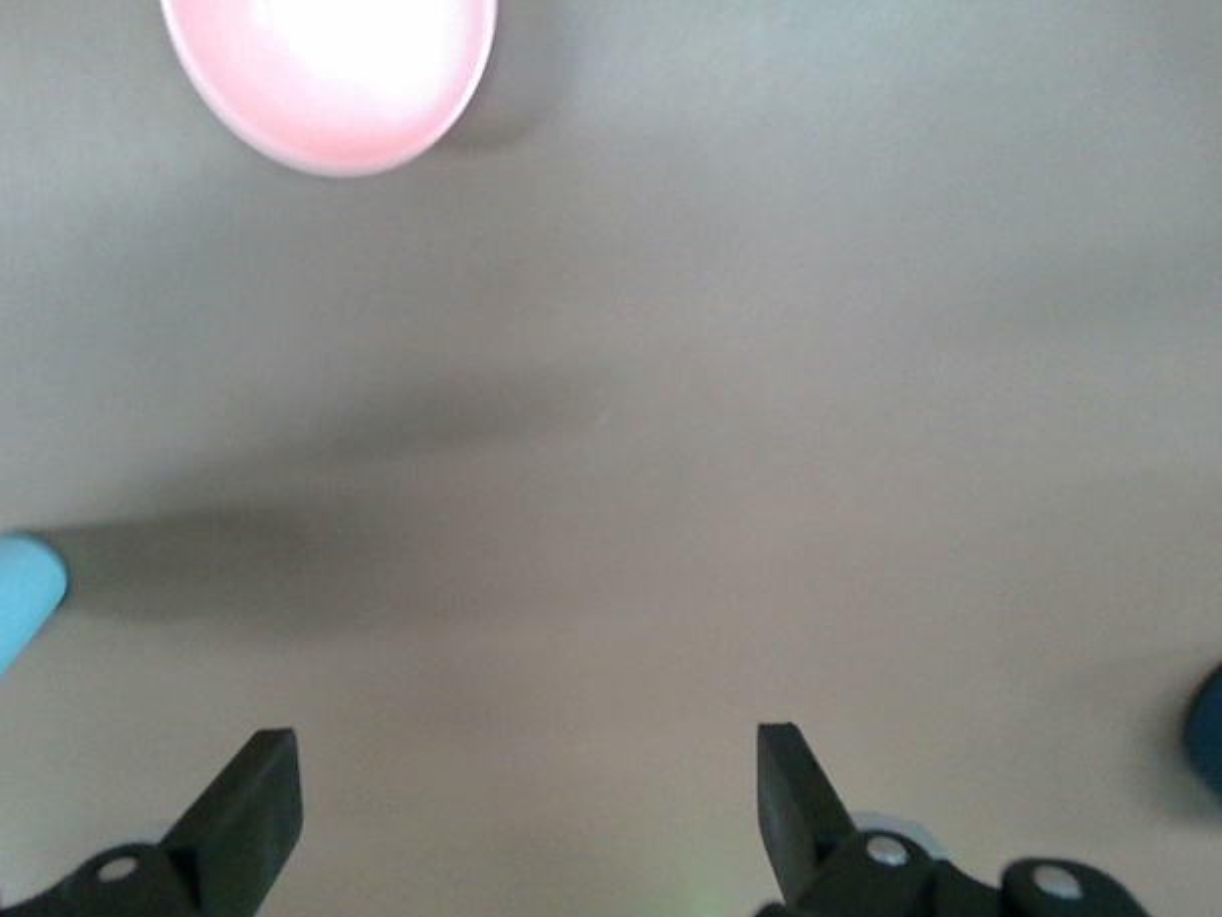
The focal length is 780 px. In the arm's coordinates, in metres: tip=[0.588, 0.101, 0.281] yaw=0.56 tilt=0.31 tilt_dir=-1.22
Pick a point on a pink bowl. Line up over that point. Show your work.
Pink bowl: pixel (330, 55)
Spot straight below the gripper: (592, 349)
Gap right in the picture ≈ -0.120 m
Gap up in the picture ≈ 0.145 m
Picture right, in the arm's axes = (cos(yaw), sin(yaw)) = (cos(0.56), sin(0.56)) = (0.847, 0.531)
Picture up, in the arm's axes = (-sin(yaw), cos(yaw)) = (-0.531, 0.847)
Move = gap right * picture right + gap up * picture up = -0.120 * (0.847, 0.531) + 0.145 * (-0.531, 0.847) = (-0.179, 0.059) m
New position = tip + move = (0.588, 0.101) + (-0.179, 0.059) = (0.409, 0.160) m
Distance to move = sqrt((-0.179)^2 + 0.059^2) = 0.188 m
Lined up before the move (within 0.02 m)? 0.188 >= 0.02, so no
